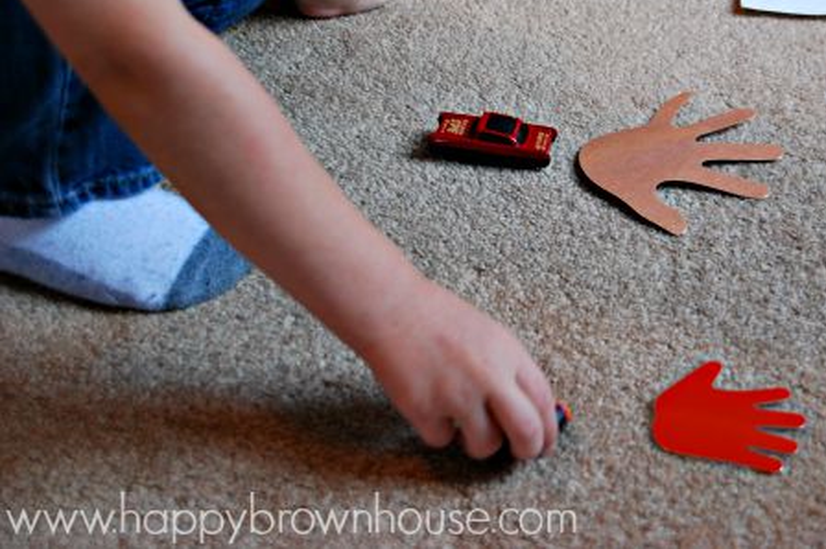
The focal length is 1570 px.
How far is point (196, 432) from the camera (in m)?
0.770
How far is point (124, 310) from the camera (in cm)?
81.7
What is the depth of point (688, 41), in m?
0.937
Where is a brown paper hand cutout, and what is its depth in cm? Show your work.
Pixel: (672, 161)
Opposite edges: (583, 170), (782, 150)
Apparent size = sqrt((782 - 583)^2 + (170 - 150)^2) = 200 px
Physical size: about 11.0 cm
Depth = focal length * physical size / apparent size = 1570 * 11.0 / 200 = 86.3 cm
